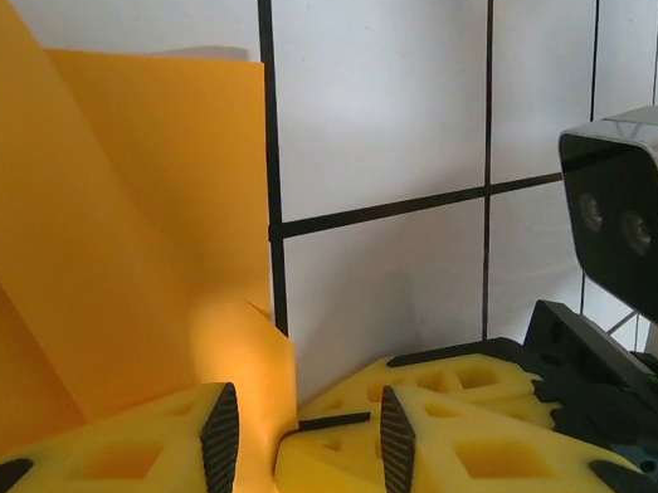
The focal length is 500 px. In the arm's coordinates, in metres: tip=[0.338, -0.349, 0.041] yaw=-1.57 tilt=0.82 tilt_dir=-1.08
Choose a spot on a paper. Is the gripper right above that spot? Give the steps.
Paper: pixel (92, 235)
Spot straight below the gripper: (226, 365)
Error right in the image ≈ -0.028 m
Error up in the image ≈ 0.033 m
Image right, in the arm's axes = (cos(yaw), sin(yaw)) = (cos(-1.57), sin(-1.57)) = (0.001, -1.000)
Image up, in the arm's axes = (-sin(yaw), cos(yaw)) = (1.000, 0.001)
Move = error right × image right + error up × image up = -0.028 × (0.001, -1.000) + 0.033 × (1.000, 0.001) = (0.033, 0.028) m
New position = tip + move = (0.338, -0.349) + (0.033, 0.028) = (0.371, -0.321) m
Distance to move = √(0.033² + 0.028²) = 0.043 m
Lined up (within 0.02 m)? 0.043 ≥ 0.02, so no
